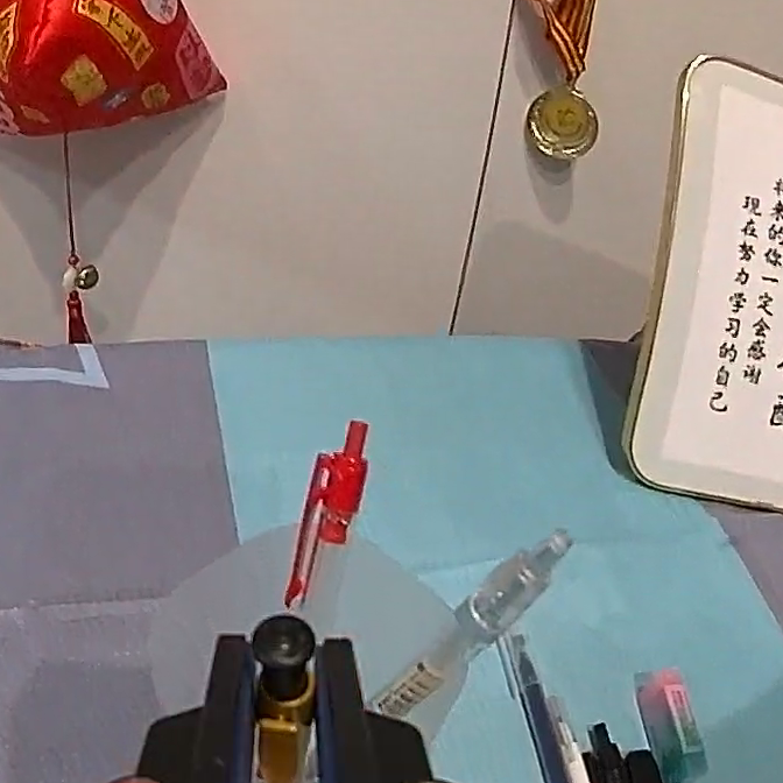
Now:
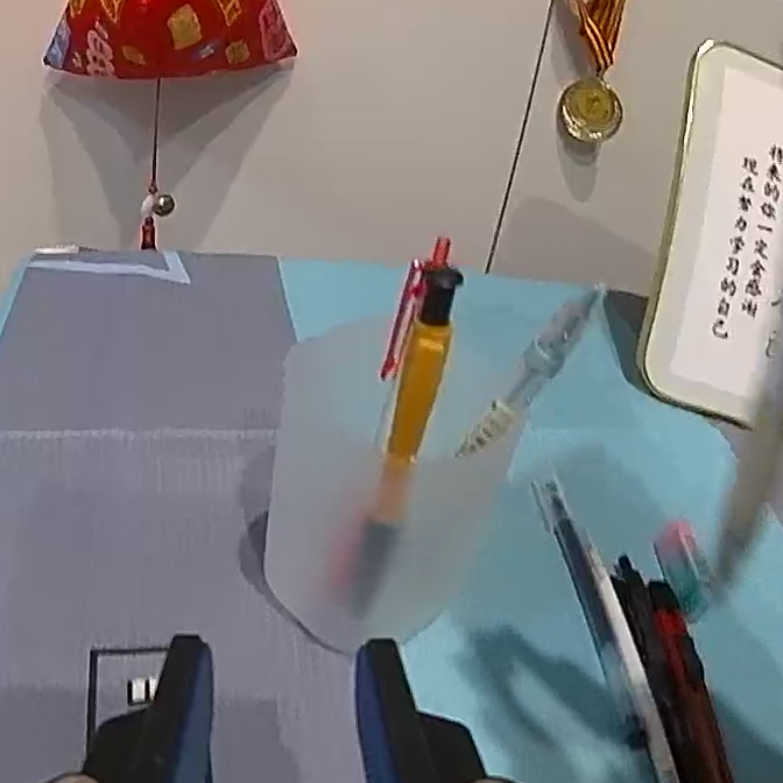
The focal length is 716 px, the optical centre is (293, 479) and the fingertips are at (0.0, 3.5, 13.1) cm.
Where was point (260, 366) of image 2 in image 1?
[183, 493]
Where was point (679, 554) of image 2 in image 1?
[665, 716]
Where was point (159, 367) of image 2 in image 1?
[66, 507]
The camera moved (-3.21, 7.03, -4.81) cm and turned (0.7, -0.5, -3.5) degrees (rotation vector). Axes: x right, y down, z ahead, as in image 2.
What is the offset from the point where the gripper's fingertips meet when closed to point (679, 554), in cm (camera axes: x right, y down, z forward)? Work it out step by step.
Match in image 1: (665, 716)
Lens distortion: too large to triangulate
Depth by eye ≈ 29.0 cm
Right of the camera ≈ 17.5 cm
Down from the camera ≈ 3.4 cm
Offset = (right, down, depth) - fingertips = (17.5, 3.4, 29.0) - (0.0, 3.5, 13.1) = (17.5, -0.1, 15.9) cm
Between the fingers? no
